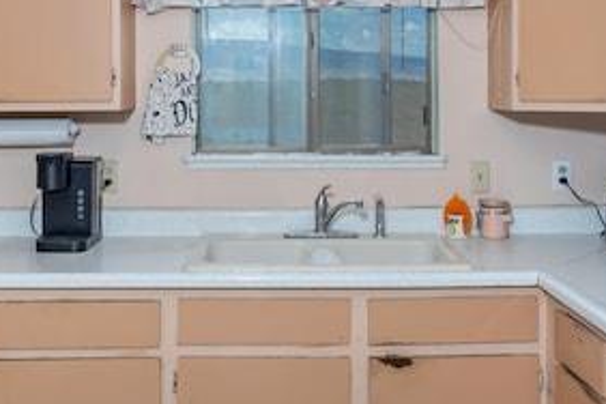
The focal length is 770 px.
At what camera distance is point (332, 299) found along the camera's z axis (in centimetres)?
216

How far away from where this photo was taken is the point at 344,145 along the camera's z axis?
2.79 metres

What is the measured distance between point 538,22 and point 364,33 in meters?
0.65

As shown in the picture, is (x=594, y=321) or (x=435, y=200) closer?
(x=594, y=321)

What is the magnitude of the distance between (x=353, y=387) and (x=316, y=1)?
49.8 inches

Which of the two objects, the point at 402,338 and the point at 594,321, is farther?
the point at 402,338

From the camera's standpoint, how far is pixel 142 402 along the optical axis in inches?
85.7

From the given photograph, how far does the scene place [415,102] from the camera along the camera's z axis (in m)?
2.80

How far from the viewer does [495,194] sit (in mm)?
2779

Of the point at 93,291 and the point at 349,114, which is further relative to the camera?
the point at 349,114

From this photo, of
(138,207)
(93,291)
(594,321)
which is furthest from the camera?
(138,207)

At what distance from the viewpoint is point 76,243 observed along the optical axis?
7.89 feet

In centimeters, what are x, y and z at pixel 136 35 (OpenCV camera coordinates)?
(-59, -59, 265)

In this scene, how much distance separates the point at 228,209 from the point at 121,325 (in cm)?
70

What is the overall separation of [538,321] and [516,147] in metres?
0.80

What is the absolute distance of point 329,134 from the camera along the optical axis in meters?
2.79

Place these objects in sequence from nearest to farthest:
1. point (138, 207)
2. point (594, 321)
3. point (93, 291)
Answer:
point (594, 321) → point (93, 291) → point (138, 207)

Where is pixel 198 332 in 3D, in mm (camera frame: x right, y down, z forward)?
(-288, 353, 2161)

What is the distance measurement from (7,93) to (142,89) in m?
0.49

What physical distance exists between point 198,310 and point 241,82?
943mm

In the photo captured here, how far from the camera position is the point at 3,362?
2.15m

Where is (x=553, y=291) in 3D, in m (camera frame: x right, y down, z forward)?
(0.67, 0.23, 2.09)

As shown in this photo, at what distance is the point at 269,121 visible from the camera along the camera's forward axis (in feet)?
9.11
